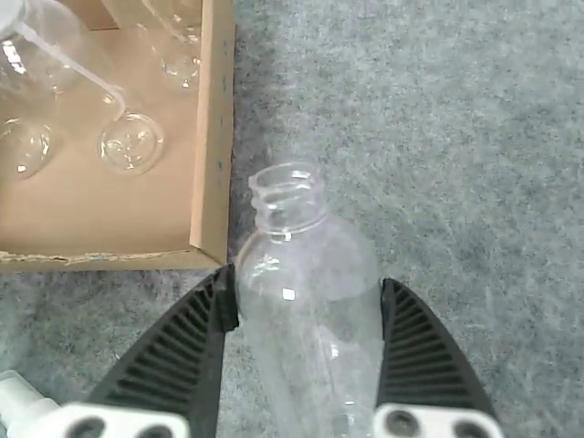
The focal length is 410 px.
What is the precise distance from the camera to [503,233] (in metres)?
0.22

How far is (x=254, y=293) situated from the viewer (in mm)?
127

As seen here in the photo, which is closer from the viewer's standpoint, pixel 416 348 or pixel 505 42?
pixel 416 348

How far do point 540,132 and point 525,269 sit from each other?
3.24 inches

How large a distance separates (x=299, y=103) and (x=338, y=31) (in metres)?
0.06

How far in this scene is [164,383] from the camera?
0.291ft

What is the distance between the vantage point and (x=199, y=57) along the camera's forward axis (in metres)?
0.27

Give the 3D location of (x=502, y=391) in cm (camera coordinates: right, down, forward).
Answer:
(9.7, 8.3, 19.8)

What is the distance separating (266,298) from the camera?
126 millimetres

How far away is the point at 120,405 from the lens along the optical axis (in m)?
0.08

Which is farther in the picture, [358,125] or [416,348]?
[358,125]

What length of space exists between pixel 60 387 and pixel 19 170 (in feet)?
0.44

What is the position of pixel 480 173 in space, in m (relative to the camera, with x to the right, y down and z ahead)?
(0.101, -0.026, 0.232)

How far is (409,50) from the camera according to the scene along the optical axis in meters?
0.26

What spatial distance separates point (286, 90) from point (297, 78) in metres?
0.01

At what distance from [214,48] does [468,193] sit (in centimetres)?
15.6

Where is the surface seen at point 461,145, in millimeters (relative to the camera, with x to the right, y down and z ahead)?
(93, -43, 238)

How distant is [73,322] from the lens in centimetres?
22.2

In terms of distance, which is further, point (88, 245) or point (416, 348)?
point (88, 245)

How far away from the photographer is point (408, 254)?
22.1cm

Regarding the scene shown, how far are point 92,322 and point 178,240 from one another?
62 millimetres
